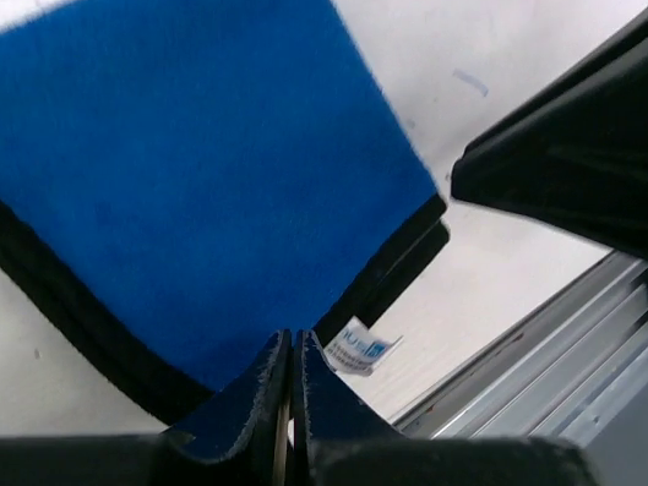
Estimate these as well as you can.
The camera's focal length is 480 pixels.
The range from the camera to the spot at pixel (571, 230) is 14.7 centimeters.
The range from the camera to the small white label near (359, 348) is 19.2 centimeters.
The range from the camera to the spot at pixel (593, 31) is 28.5 centimeters.
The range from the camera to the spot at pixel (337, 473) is 3.1 centimeters.
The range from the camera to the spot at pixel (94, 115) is 14.5 centimeters.
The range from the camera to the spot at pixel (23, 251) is 14.2 centimeters.
